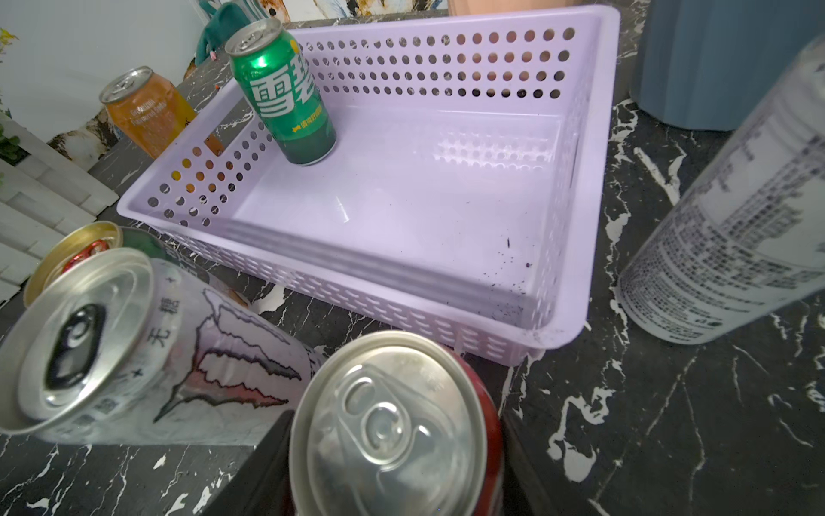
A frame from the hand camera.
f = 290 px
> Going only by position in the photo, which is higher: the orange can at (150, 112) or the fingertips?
the orange can at (150, 112)
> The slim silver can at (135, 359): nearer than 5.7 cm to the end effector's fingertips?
no
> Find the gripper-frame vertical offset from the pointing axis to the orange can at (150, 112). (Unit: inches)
up: 3.3 in
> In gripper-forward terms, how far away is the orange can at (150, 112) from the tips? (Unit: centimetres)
approximately 24.0 cm
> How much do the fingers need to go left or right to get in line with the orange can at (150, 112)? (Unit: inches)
left: 9.4 in
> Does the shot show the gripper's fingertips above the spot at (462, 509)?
yes
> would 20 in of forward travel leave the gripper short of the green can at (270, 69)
no
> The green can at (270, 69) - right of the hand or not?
no
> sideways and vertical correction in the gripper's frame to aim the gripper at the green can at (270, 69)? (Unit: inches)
left: 4.5 in; up: 4.5 in
